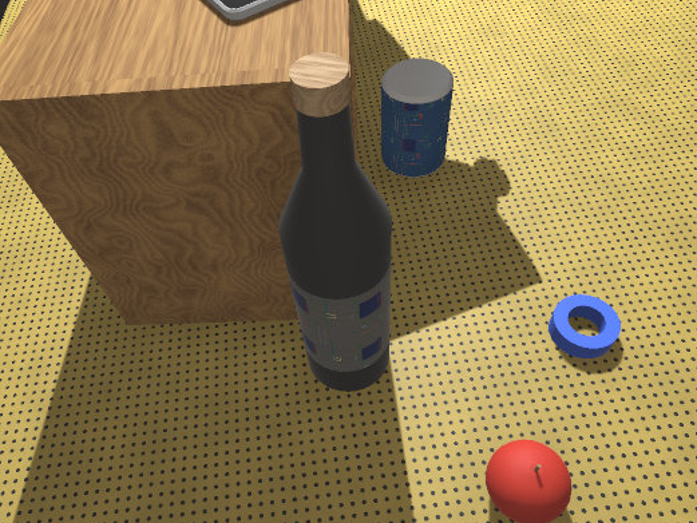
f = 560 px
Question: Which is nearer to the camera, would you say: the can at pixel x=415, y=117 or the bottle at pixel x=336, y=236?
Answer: the bottle

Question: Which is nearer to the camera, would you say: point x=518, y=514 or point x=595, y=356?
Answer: point x=518, y=514

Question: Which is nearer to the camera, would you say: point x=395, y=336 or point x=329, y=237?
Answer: point x=329, y=237

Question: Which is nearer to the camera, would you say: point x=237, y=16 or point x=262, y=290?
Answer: point x=237, y=16

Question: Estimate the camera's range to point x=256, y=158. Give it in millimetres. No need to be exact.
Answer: about 384 millimeters

